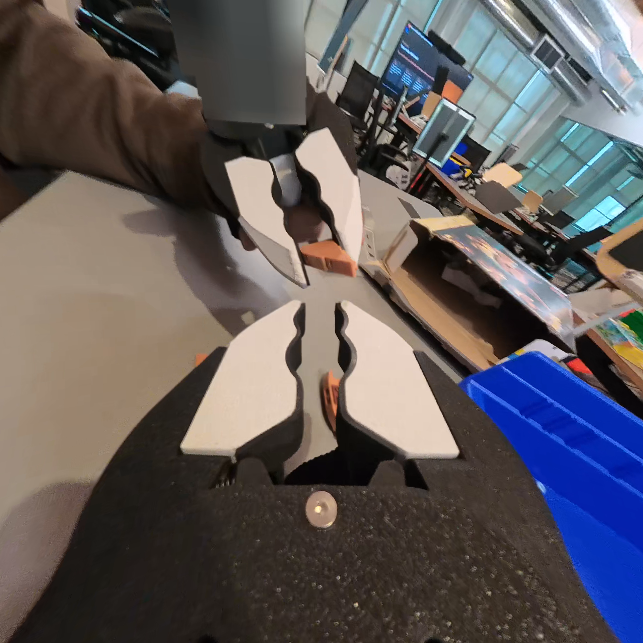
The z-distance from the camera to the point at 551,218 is three hundred eighty-five centimetres.
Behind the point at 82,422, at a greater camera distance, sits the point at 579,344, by one hundred twenty-six centimetres.
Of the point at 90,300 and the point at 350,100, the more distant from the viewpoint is the point at 350,100.
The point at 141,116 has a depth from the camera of twenty-five centimetres.
